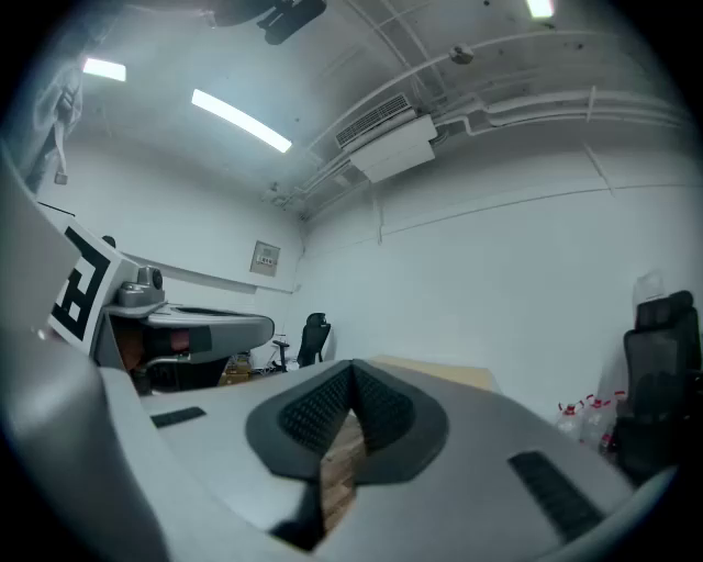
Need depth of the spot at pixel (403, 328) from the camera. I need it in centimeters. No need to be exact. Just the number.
134
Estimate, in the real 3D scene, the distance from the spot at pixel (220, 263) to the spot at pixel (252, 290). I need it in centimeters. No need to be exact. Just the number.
56
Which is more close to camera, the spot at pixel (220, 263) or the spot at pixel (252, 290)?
spot at pixel (220, 263)
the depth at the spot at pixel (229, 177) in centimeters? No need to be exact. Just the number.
183
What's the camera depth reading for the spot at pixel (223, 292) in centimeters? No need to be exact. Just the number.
186
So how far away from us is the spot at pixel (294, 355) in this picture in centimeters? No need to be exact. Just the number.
219
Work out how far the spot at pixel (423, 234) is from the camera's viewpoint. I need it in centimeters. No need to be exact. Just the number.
140
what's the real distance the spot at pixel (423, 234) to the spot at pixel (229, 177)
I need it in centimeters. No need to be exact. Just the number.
263
